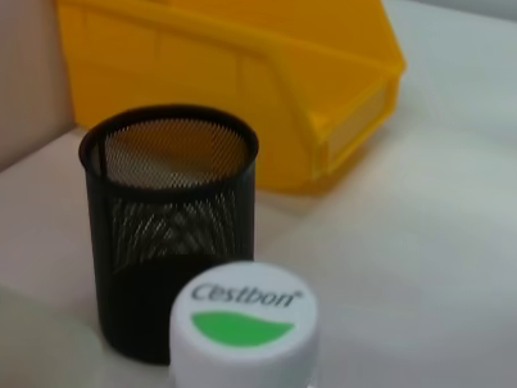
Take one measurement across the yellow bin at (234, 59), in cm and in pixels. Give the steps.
True size: about 24.5 cm
Edge pixels: (57, 17), (396, 104)
Apparent size = sqrt((396 - 57)^2 + (104 - 17)^2) = 350 px
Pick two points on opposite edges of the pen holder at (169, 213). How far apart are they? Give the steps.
True size: about 7.4 cm
Edge pixels: (93, 244), (253, 224)
Apparent size = sqrt((253 - 93)^2 + (244 - 224)^2) = 161 px
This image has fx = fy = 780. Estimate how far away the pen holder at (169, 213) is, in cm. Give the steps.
Distance = focal length * true size / apparent size = 780 * 7.4 / 161 = 35.9 cm
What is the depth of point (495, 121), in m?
0.636
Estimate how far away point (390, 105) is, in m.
0.575
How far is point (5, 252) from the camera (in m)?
0.454
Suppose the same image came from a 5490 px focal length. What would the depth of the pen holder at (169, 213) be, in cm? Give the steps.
Distance = focal length * true size / apparent size = 5490 * 7.4 / 161 = 252.3 cm
